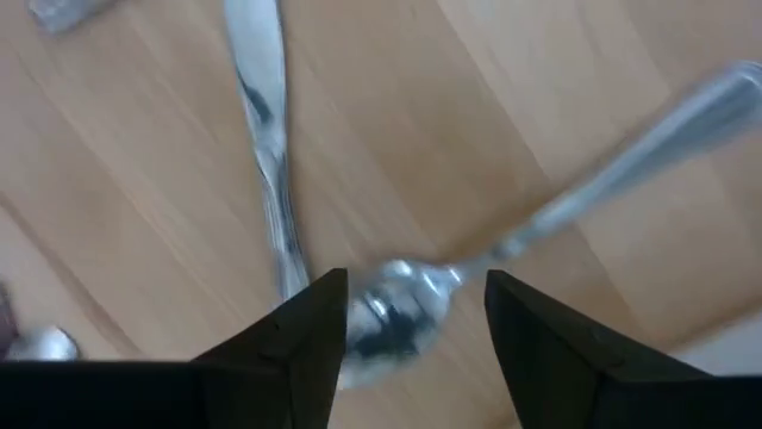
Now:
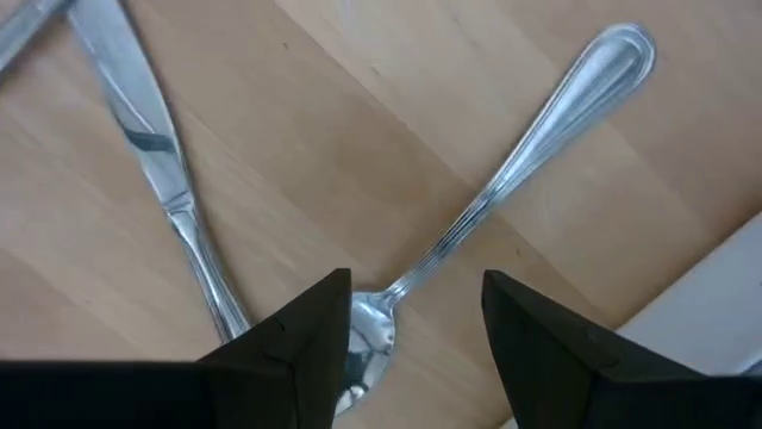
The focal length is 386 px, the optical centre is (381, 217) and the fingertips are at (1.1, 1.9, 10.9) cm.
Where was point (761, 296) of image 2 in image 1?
out of view
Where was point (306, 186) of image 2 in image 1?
[394, 153]
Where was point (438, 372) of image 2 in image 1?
[475, 361]
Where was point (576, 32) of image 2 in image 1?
[699, 59]
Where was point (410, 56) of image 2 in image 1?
[531, 52]
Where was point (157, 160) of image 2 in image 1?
[260, 111]
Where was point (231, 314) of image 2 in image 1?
[292, 262]
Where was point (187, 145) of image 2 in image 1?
[291, 90]
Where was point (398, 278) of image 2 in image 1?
[461, 262]
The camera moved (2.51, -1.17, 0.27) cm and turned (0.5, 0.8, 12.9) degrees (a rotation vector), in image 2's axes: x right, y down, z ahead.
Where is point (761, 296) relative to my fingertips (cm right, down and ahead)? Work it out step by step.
In image 1: out of view, so can't triangulate
Depth by eye ≈ 10.5 cm
Right of the camera ≈ 10.5 cm
Down from the camera ≈ 2.2 cm
From the fingertips = (right, down, depth) - fingertips = (10.5, 2.2, 10.5) - (1.1, 1.9, 10.9) = (9.4, 0.3, -0.4) cm
Is that point where the fingertips would close? no
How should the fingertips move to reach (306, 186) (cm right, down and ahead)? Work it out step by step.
In image 1: (394, 153)
Lens distortion: small
Without the rotation = (394, 153) rotated by (-0.5, -0.8, -12.9) degrees = (374, 156)
Parallax in x = 374 - 306 = 68 px
Pixels from centre = 374 - 381 = -7 px
Depth = (focal length × move right - pixels from centre × move ahead) / parallax = (386 × 2.51 - (-7) × 0.27) / 68 = (968.86 - (-1.89)) / 68 = 970.75 / 68 = 14.3 cm
Right of the camera = (x - centre x) × depth / focal length = (306 - 381) × 14.3 / 386 = -2.8 cm
Down from the camera = (y - centre y) × depth / focal length = (186 - 217) × 14.3 / 386 = -1.1 cm
From the fingertips = (right, down, depth) - fingertips = (-2.8, -1.1, 14.3) - (1.1, 1.9, 10.9) = (-3.9, -3.0, 3.4) cm
Is that point where the fingertips would close? no
